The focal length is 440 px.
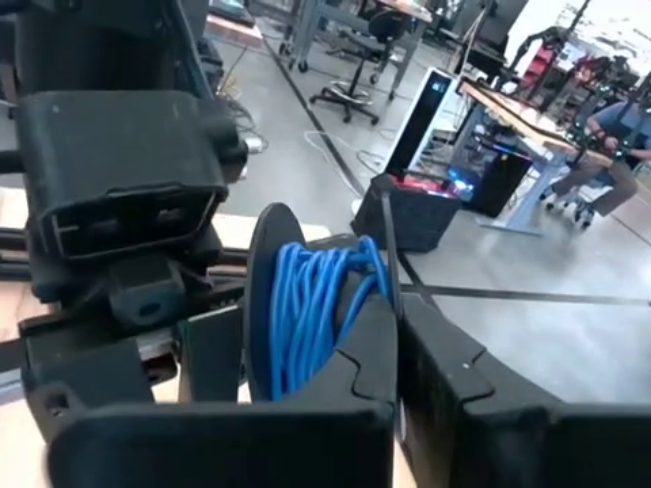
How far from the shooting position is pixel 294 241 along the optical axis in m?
0.132

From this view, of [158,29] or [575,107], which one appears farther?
[575,107]

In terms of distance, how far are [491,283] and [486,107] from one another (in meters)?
1.602

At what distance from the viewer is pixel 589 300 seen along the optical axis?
2839mm

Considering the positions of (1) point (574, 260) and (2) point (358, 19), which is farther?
(2) point (358, 19)

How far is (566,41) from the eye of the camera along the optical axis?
3.236 meters

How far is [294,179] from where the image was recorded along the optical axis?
2.773 metres

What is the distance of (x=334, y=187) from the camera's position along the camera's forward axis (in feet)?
9.439

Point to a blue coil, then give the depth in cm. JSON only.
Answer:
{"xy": [316, 305], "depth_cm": 11.4}

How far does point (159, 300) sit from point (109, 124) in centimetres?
6.2

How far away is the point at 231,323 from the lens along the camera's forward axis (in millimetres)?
164

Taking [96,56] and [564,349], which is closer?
[96,56]

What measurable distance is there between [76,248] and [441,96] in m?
2.398

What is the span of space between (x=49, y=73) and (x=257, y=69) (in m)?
4.586

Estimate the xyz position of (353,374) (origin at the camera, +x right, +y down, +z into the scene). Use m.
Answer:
(0.004, 0.019, 0.064)

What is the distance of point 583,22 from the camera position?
330.4 cm

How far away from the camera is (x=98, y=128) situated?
0.431 feet

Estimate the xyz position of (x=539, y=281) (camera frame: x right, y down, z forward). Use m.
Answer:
(1.429, 0.249, 2.806)
